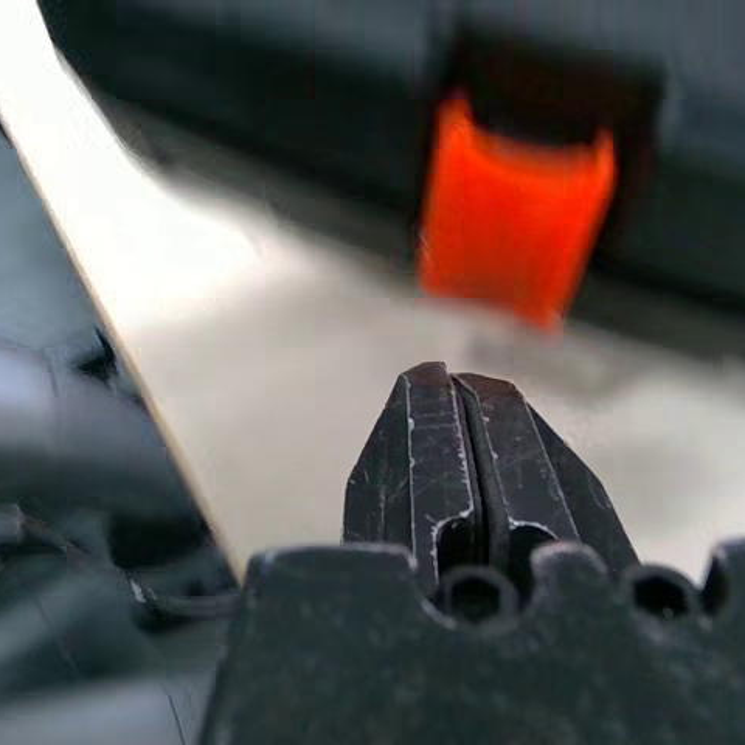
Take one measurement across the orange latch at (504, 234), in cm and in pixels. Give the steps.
Actual size ≈ 3.0 cm
Edge pixels: (488, 302), (527, 145)
Size in pixels = √((527 - 488)² + (302 - 145)²) = 162 px
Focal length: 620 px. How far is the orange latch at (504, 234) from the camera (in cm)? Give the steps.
Distance from the camera = focal length × actual size / size in pixels = 620 × 3.0 / 162 = 11.5 cm
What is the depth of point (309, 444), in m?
0.135
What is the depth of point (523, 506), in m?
0.063
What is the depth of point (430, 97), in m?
0.103
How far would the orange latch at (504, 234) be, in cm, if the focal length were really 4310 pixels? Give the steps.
Distance from the camera = focal length × actual size / size in pixels = 4310 × 3.0 / 162 = 79.8 cm
